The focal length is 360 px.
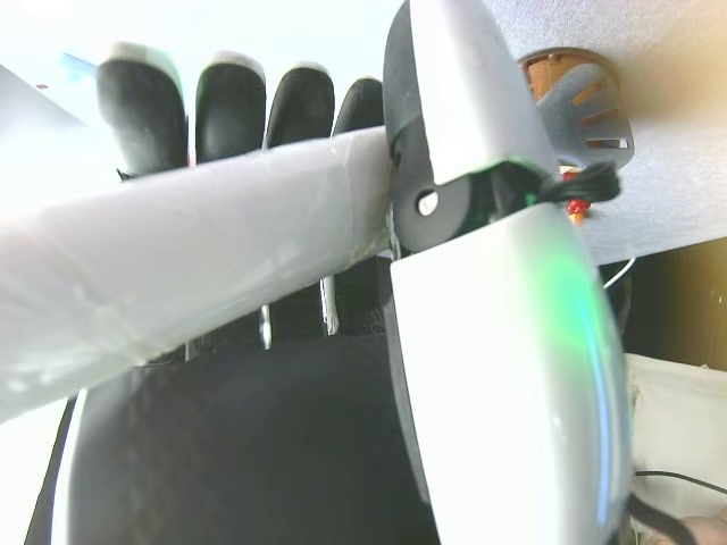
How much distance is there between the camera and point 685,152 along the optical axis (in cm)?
21.0

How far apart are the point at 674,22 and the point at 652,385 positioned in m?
1.228

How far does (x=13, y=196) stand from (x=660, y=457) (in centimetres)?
144.5

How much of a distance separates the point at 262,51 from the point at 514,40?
0.444 ft

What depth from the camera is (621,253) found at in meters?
0.406

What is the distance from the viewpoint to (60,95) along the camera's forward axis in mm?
257

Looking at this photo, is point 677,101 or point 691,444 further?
point 691,444

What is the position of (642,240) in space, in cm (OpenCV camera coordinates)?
(28.1, -5.4, 35.7)

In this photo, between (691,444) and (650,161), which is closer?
(650,161)

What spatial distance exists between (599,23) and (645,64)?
1.37 inches

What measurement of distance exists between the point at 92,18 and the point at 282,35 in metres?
0.105

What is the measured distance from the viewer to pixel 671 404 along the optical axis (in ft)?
3.283

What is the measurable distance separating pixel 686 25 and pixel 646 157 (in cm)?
10.4

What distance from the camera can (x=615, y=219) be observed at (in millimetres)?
322

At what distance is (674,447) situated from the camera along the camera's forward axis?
0.967 meters

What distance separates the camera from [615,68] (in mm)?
162

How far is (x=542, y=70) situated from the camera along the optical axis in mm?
165

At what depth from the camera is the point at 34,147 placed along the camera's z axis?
31.2 centimetres

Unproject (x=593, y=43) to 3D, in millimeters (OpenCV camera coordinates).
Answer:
(101, -111, 153)

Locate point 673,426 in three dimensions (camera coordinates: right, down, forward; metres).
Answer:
(0.878, 0.381, 0.984)

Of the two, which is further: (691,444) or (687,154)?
(691,444)
